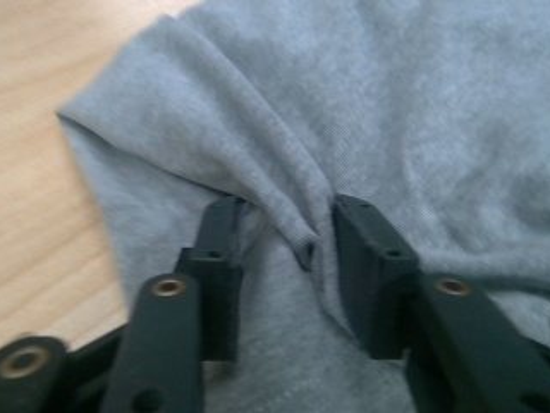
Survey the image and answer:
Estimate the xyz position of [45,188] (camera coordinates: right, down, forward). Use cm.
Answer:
(-8.4, -0.7, 12.9)

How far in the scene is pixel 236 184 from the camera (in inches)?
4.01

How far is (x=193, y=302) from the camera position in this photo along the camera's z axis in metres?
0.064

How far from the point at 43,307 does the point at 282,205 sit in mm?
80

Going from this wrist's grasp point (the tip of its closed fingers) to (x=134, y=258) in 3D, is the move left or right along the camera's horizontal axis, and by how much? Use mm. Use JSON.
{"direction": "left", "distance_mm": 39}

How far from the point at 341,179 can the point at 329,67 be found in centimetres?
3.8

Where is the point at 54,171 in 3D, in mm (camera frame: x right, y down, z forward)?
(-83, -13, 133)

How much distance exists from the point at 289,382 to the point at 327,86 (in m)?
0.081

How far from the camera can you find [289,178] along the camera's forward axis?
0.101m

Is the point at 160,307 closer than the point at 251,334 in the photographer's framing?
Yes

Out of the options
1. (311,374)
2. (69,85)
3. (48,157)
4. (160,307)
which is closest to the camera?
(160,307)

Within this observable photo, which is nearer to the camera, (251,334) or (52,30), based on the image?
(251,334)

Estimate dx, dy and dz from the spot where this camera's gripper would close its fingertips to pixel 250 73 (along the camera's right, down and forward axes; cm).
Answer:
(-1.0, -4.8, 0.3)

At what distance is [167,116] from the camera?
0.104 meters

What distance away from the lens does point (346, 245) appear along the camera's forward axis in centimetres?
8.9

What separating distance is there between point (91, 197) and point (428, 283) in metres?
0.104

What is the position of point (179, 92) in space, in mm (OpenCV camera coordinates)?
(-28, -34, 108)

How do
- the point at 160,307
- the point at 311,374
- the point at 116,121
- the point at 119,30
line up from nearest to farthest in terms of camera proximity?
1. the point at 160,307
2. the point at 311,374
3. the point at 116,121
4. the point at 119,30

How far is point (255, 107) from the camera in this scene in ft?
0.343

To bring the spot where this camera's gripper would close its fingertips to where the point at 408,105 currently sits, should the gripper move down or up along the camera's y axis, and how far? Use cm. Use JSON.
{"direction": "up", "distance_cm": 3.6}

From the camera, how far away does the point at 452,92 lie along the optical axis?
0.111m

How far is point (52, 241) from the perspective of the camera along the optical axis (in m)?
0.119

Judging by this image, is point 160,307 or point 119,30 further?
point 119,30

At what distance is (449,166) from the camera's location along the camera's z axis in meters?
0.103

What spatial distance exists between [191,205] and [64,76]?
0.104 meters

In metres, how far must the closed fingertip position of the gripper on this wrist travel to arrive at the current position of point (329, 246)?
0.022

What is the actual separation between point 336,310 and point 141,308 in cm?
4.8
